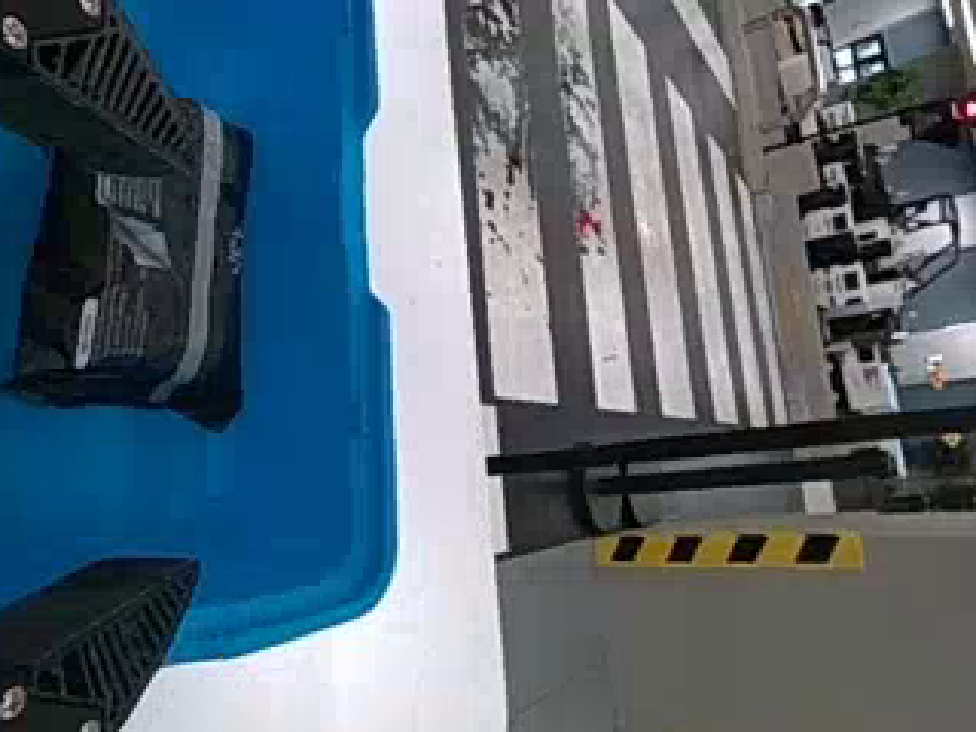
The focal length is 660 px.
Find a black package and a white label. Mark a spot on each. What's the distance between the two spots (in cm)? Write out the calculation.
Black package: at (132, 318), depth ≈ 22.2 cm
White label: at (89, 303), depth ≈ 21.3 cm
Difference in the image plane ≈ 1.0 cm
Depth difference = 22.2 - 21.3 = 0.9 cm
Straight-line distance = sqrt(difference in the image plane^2 + depth difference^2) = sqrt(1.0^2 + 0.9^2) = 1.3 cm
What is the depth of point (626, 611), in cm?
213.5
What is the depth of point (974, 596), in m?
1.614
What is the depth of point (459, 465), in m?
0.421
